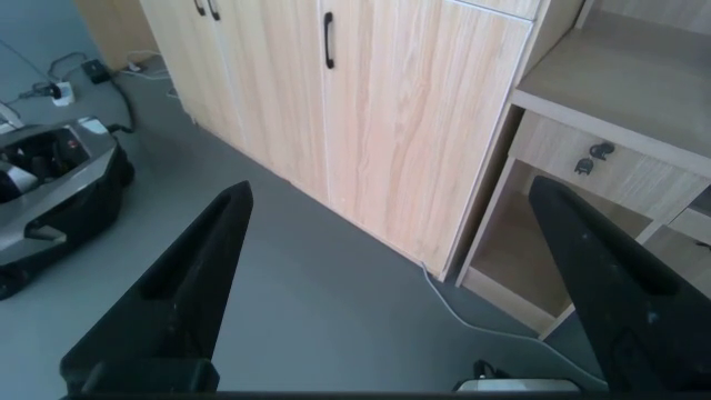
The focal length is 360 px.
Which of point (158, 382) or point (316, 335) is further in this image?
point (316, 335)

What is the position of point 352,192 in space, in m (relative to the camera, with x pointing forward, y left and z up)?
(1.015, -0.001, 0.039)

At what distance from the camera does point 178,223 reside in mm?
1122

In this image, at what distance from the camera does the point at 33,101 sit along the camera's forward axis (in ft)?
4.69

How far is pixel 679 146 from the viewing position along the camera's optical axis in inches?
20.01

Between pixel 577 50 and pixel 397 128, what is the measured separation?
1.180 ft

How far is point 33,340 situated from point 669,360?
1.23m

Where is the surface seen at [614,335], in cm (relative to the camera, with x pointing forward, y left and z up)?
(8.7, -6.3, -3.0)

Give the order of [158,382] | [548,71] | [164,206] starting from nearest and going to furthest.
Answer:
[158,382], [548,71], [164,206]

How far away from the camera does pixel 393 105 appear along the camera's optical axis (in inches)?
29.66

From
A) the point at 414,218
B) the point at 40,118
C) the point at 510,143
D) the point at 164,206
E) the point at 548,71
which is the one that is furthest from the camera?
the point at 40,118

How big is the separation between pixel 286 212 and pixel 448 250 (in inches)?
20.67

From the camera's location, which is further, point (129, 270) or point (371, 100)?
point (129, 270)

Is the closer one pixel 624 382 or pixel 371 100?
pixel 624 382

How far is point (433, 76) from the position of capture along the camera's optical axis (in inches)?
26.06

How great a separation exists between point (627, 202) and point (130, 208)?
1.28 m

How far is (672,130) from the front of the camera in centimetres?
53.0

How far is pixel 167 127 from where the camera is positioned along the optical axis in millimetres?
1378

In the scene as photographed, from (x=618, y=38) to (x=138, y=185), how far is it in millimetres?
1346

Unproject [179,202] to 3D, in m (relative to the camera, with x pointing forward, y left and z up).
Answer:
(1.172, 0.553, 0.014)

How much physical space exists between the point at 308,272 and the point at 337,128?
421 mm

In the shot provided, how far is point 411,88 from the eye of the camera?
70.4 centimetres

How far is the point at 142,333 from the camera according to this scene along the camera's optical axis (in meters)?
0.07
